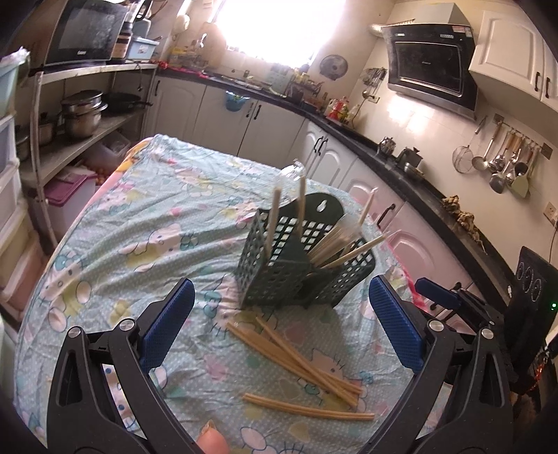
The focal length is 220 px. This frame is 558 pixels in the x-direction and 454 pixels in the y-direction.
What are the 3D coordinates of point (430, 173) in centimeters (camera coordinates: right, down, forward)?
(95.7, -31.0, 108.0)

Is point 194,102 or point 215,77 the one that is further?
point 215,77

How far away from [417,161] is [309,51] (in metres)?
1.62

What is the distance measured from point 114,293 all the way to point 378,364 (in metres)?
0.41

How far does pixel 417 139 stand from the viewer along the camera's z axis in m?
1.18

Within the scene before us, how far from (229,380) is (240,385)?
14 millimetres

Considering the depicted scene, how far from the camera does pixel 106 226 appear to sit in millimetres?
268

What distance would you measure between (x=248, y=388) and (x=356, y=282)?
220mm

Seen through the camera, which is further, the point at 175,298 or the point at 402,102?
the point at 402,102

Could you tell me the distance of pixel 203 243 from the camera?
0.34 m

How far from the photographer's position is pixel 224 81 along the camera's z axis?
137.0 cm

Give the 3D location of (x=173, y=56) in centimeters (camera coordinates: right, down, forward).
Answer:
(-95.3, -151.1, 133.5)

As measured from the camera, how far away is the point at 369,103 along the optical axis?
5.551 ft

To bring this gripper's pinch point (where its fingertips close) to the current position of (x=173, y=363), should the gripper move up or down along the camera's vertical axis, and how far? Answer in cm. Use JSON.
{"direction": "down", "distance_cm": 12.1}

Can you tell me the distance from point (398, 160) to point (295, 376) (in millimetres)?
1298

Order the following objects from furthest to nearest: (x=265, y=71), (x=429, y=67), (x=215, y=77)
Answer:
(x=265, y=71), (x=215, y=77), (x=429, y=67)

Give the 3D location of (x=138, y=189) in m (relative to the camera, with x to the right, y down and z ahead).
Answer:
(-0.285, -0.067, 0.368)

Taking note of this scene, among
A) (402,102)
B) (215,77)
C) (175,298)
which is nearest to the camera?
(175,298)

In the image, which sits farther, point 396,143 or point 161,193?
point 396,143

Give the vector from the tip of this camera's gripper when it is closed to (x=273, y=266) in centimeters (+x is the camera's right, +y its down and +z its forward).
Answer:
(-0.6, 1.4, 10.7)

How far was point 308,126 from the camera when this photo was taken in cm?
153.4

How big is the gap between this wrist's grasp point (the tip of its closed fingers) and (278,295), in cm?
16.6

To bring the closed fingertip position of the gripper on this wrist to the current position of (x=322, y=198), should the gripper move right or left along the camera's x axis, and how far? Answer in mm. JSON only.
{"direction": "right", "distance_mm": 59}

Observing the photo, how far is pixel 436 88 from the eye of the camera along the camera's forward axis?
0.91 m

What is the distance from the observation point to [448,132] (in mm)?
945

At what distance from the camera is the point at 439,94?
0.90m

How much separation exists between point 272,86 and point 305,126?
0.68m
